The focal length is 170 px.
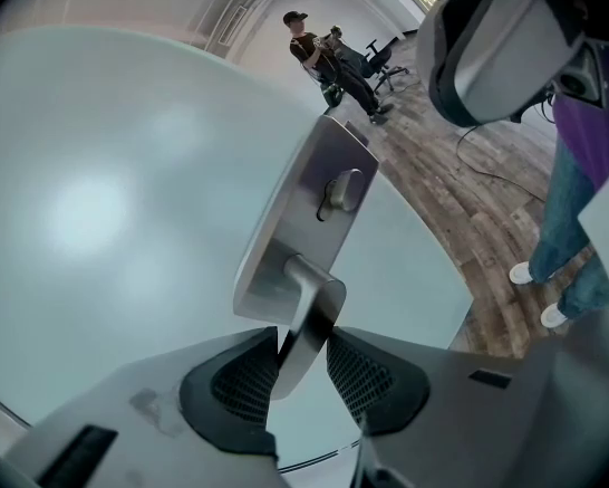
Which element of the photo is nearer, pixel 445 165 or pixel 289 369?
pixel 289 369

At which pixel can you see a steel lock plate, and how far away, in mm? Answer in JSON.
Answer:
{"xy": [302, 212], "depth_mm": 125}

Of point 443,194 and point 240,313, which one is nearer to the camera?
point 240,313

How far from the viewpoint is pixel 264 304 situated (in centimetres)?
11.9

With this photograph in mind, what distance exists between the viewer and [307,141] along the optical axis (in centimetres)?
11.9

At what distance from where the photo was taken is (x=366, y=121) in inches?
82.73

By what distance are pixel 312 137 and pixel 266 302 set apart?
0.130 m

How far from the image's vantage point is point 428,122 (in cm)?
119.1

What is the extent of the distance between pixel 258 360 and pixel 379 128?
2479mm

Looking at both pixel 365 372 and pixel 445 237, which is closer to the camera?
pixel 365 372

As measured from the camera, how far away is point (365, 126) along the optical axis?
2.085 meters

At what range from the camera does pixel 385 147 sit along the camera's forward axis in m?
1.612

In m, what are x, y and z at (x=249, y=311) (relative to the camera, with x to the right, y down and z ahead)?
(-0.041, 0.050, 0.116)

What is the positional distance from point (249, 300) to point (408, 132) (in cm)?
205.1

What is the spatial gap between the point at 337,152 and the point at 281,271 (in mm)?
102

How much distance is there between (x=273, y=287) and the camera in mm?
120

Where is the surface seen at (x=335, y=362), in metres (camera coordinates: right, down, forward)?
(0.018, 0.069, 0.086)

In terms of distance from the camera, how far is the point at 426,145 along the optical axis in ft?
3.833

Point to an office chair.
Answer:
[387,57]
